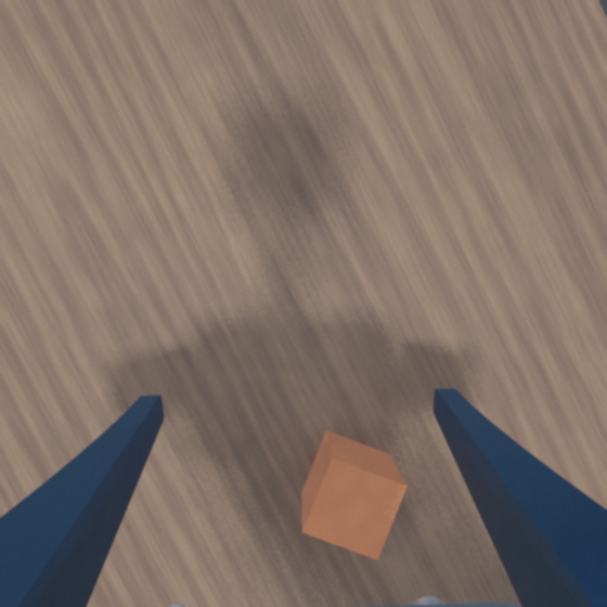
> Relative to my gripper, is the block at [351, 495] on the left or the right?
right
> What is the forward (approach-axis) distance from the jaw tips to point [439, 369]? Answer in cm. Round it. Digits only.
5
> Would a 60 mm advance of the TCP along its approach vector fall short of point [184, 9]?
yes
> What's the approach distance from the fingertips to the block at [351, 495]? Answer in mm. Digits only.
6
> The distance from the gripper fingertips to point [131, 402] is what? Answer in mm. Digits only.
93
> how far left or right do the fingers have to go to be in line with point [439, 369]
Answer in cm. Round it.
right: 7
